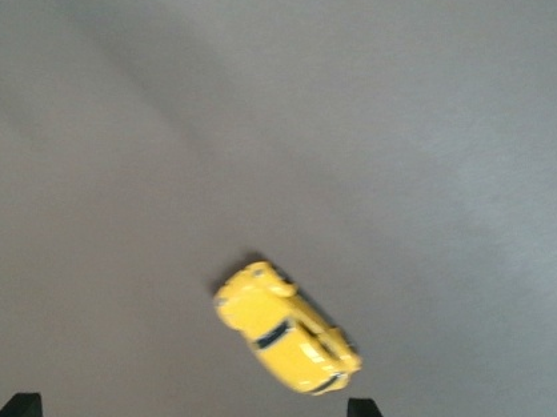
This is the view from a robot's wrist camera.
the car near 293,339 real-world length: 0.10 m
the car near 293,339_width: 0.05 m
depth reading for the car near 293,339: 0.32 m
